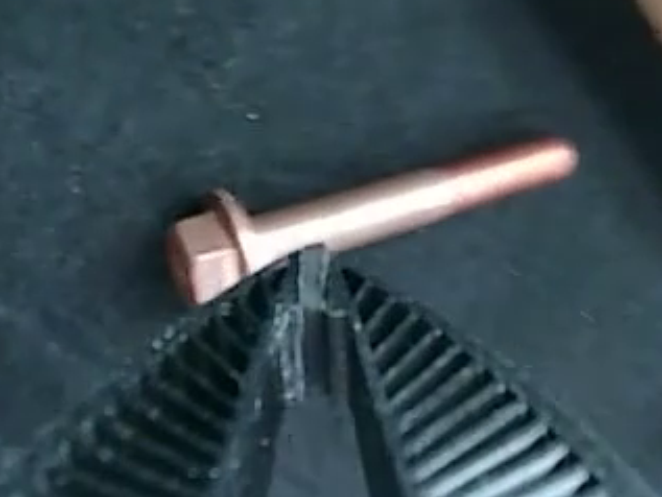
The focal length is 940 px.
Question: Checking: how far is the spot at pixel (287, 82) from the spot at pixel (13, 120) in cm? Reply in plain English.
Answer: My estimate is 4cm.

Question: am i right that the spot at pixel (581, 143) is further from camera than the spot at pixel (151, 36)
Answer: Yes

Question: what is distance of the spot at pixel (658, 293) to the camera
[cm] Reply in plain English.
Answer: It's 20cm away.

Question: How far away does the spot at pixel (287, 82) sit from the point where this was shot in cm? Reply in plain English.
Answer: The depth is 17cm.

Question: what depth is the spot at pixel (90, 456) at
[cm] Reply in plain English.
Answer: Estimated at 10cm.

